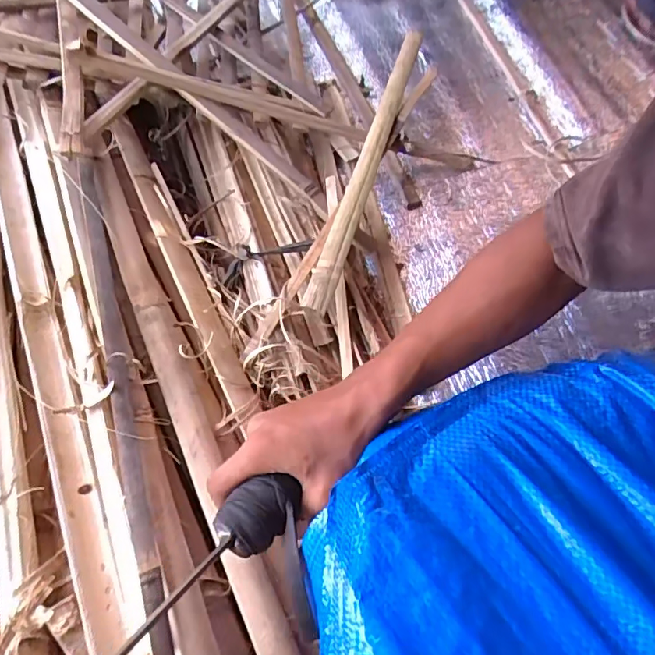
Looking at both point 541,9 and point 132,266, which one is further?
point 541,9

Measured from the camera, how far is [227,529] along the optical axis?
1.027ft

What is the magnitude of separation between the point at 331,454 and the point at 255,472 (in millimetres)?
53

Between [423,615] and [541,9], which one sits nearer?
[423,615]

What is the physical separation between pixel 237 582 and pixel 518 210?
20.90 inches

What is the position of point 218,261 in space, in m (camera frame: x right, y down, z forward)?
(-0.125, -0.076, 0.574)

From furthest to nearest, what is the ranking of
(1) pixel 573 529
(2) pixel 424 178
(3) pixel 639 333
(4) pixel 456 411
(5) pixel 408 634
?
(2) pixel 424 178 > (3) pixel 639 333 > (4) pixel 456 411 > (1) pixel 573 529 > (5) pixel 408 634

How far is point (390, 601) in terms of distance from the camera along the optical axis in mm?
273

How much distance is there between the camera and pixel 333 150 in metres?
0.678

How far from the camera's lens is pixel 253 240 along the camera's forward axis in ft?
1.866

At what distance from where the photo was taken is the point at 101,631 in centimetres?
36.7

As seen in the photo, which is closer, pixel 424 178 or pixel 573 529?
pixel 573 529

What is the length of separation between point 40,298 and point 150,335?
0.368 ft

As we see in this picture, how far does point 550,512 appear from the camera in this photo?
302 mm

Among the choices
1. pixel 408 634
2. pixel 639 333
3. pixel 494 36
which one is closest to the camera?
pixel 408 634

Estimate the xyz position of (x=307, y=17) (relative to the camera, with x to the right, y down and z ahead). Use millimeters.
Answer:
(-33, -509, 819)

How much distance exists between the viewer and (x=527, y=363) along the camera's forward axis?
0.561 meters

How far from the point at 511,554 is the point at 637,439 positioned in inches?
5.41

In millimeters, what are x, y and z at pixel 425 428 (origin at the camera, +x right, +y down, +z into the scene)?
(65, 68, 333)

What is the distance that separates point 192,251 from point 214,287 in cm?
4.6

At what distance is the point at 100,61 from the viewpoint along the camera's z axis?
0.558 m

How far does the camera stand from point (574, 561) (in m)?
0.290

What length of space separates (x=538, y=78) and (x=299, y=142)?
1.216 ft
